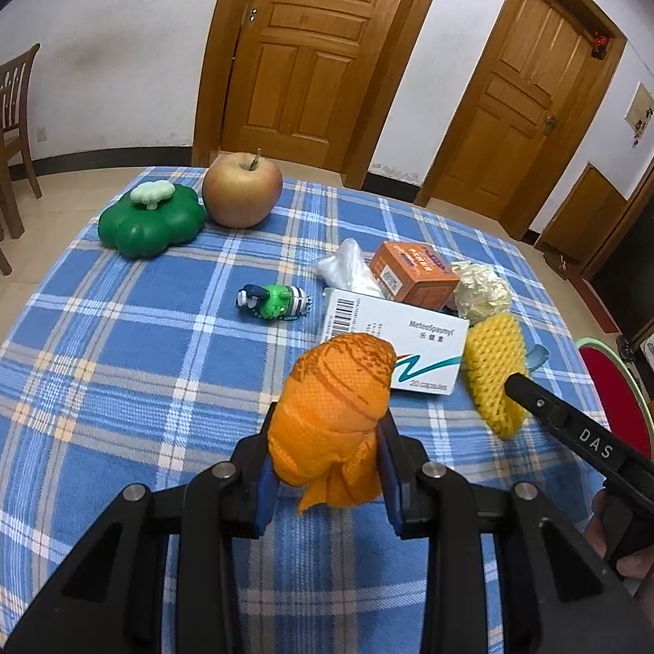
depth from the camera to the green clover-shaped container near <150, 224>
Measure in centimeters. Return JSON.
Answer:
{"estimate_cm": 19.1}
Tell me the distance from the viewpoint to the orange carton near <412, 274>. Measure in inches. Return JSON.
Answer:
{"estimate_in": 7.6}
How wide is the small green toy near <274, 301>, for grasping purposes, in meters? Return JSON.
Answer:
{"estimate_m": 0.022}
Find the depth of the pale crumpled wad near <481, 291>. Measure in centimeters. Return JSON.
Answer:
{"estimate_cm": 21.7}
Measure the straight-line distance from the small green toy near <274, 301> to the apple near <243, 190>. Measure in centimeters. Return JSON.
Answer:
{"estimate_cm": 10.2}
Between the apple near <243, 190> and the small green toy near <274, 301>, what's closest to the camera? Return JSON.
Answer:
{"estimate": "small green toy"}
